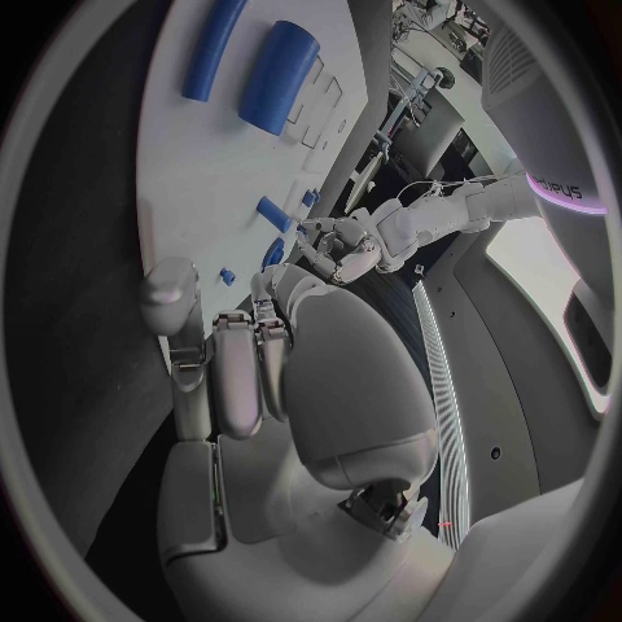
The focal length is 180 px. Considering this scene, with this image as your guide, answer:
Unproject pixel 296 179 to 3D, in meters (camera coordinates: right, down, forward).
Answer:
(-0.015, -0.159, 0.234)

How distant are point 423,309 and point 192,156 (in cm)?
269.9

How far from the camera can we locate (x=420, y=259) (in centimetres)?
240.1

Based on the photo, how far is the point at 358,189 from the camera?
1.496 metres

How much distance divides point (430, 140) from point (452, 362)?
1582 millimetres

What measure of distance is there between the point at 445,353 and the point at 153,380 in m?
2.137

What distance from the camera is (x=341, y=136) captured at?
0.258 m

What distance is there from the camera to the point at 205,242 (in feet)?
0.419

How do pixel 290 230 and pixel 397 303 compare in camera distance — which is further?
pixel 397 303

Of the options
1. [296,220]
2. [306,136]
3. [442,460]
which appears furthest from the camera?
[442,460]

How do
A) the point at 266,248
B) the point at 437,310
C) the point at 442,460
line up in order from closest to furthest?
the point at 266,248 < the point at 442,460 < the point at 437,310

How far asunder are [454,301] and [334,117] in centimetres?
222.7

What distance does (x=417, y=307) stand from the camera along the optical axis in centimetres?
227.1

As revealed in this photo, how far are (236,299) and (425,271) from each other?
3005 millimetres

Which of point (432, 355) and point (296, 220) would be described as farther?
point (432, 355)

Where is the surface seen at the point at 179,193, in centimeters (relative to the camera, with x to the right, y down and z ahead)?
(-8.0, -5.9, 8.3)

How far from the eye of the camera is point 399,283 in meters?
2.360

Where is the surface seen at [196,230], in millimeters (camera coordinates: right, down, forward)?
(-82, -49, 110)

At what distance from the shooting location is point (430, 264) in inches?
92.23

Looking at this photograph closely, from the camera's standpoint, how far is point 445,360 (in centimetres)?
143.7

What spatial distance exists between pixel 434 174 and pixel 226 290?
8.536ft

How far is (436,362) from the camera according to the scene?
1.550 m
